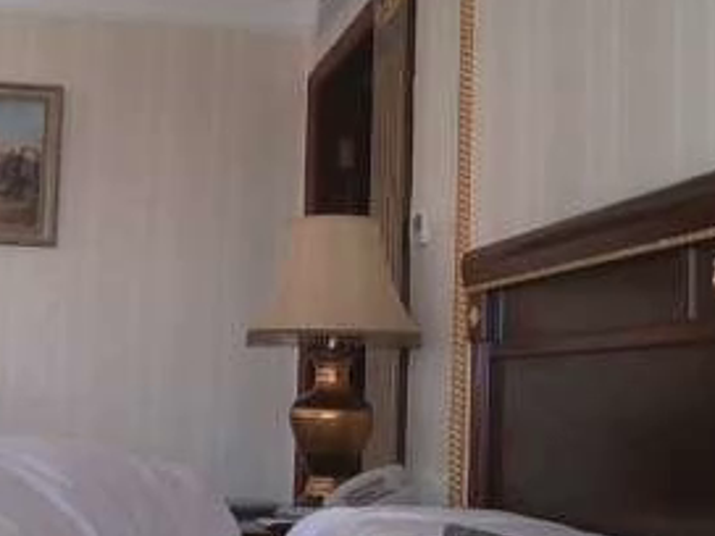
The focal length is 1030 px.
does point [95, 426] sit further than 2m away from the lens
yes
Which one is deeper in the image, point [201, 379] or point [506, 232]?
point [201, 379]
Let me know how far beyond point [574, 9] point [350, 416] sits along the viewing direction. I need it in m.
0.50m
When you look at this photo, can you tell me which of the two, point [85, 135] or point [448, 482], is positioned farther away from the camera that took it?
point [85, 135]
